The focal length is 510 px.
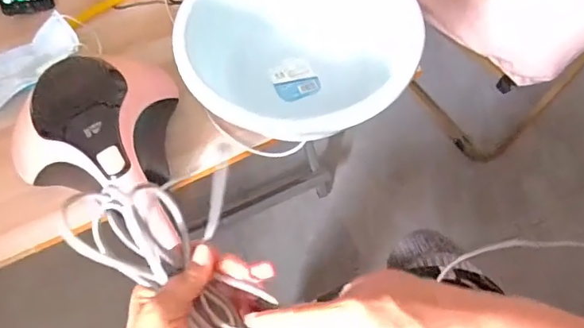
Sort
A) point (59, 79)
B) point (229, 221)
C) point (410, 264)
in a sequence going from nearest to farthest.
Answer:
point (59, 79) < point (410, 264) < point (229, 221)

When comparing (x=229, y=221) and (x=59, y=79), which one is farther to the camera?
(x=229, y=221)

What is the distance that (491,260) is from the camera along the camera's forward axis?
4.047ft

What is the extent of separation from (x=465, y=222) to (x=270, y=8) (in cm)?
70.8

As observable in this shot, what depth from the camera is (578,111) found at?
1412mm

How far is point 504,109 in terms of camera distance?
1.322 m

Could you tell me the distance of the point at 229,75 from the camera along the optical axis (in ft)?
2.169

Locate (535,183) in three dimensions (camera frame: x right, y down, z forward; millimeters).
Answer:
(581, 47, 1228)

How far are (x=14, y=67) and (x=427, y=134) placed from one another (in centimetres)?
90.0

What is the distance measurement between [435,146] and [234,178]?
1.595ft

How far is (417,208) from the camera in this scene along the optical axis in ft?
3.803

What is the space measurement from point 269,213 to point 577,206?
72.2 cm

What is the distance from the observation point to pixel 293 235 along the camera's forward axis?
1.199 m

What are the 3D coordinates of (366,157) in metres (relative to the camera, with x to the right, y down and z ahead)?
(0.184, -0.016, 1.255)

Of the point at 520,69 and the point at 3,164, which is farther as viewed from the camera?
the point at 520,69

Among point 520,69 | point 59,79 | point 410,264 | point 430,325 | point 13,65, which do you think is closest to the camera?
point 430,325

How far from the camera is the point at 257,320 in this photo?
14.48 inches

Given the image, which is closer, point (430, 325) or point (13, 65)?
point (430, 325)

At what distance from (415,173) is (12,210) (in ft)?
2.816

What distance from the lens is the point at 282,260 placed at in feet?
3.910

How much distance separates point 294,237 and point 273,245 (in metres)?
0.052

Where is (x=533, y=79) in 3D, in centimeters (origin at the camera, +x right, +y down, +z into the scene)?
(39.0, -13.6, 82.2)

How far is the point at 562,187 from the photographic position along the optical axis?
122.0 cm
